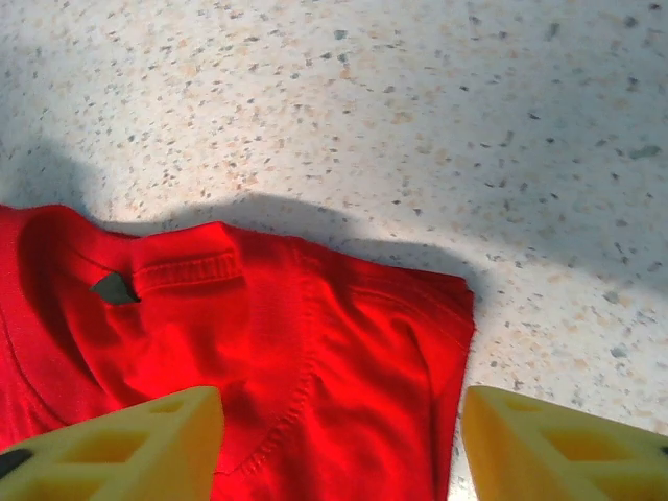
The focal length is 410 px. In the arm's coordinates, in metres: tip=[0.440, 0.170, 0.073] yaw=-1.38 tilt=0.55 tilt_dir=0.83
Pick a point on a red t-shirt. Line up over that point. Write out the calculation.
Red t-shirt: at (332, 352)
Where the gripper would land: (388, 355)
Gap right in the picture ≈ -0.020 m
Gap up in the picture ≈ 0.000 m
Picture right, in the arm's axes = (cos(yaw), sin(yaw)) = (cos(-1.38), sin(-1.38)) = (0.190, -0.982)
Picture up, in the arm's axes = (-sin(yaw), cos(yaw)) = (0.982, 0.190)
Move = gap right × picture right + gap up × picture up = -0.020 × (0.190, -0.982) + 0.000 × (0.982, 0.190) = (-0.004, 0.020) m
Target = tip + move = (0.440, 0.170) + (-0.004, 0.020) = (0.436, 0.190) m
Length of the move = √((-0.004)² + 0.020²) = 0.02040 m
Lined up to begin with (within 0.02 m)? 0.02040 ≥ 0.02, so no
